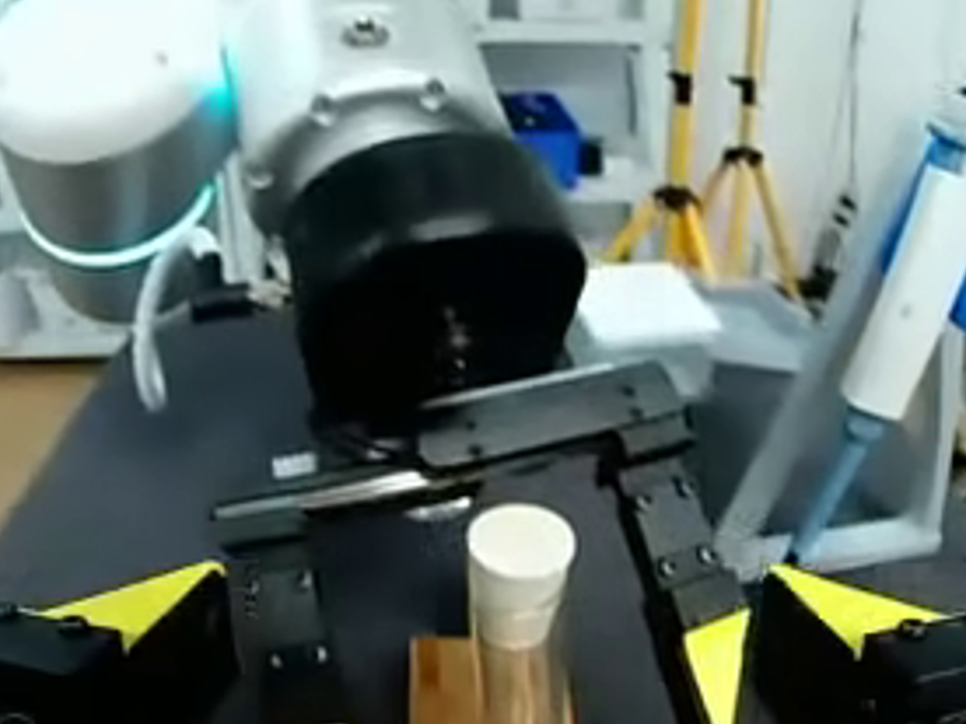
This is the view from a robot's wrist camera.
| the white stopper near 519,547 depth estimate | 14 cm |
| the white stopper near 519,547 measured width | 2 cm |
